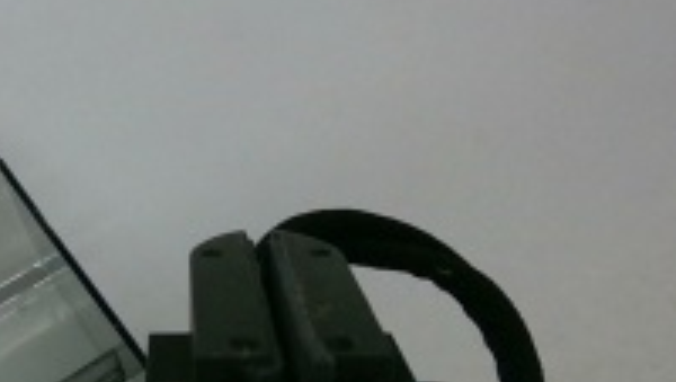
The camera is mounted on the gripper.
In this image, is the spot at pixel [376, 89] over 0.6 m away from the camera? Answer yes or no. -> No.
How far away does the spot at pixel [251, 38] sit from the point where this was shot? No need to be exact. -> 0.30 m.
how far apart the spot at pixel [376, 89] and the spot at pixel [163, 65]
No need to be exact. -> 0.08 m.
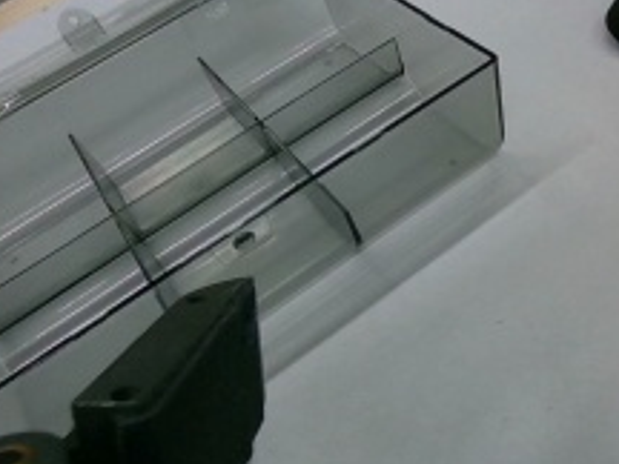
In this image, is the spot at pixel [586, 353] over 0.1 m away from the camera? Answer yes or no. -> Yes.
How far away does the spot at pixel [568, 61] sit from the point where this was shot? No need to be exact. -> 0.24 m.
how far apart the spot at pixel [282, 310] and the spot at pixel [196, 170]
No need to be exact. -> 0.08 m.
